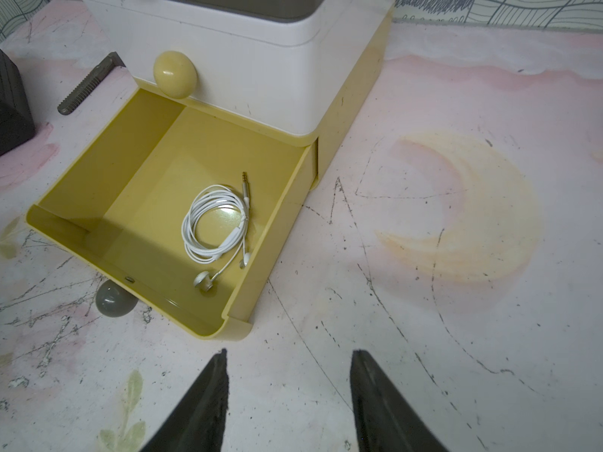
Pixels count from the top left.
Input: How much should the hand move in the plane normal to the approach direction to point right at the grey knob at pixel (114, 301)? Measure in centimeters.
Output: left: 13.1 cm, then down: 4.7 cm
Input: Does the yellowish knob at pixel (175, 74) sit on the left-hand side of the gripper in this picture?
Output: yep
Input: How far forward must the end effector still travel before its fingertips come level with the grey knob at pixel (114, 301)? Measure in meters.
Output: 0.080 m
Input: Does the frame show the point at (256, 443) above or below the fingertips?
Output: below
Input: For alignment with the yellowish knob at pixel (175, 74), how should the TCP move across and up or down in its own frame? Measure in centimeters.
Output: left: 7.9 cm, then up: 9.4 cm
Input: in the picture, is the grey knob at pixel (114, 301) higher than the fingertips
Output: yep
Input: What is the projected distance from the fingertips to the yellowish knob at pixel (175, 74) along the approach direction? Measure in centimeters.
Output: 13.3 cm
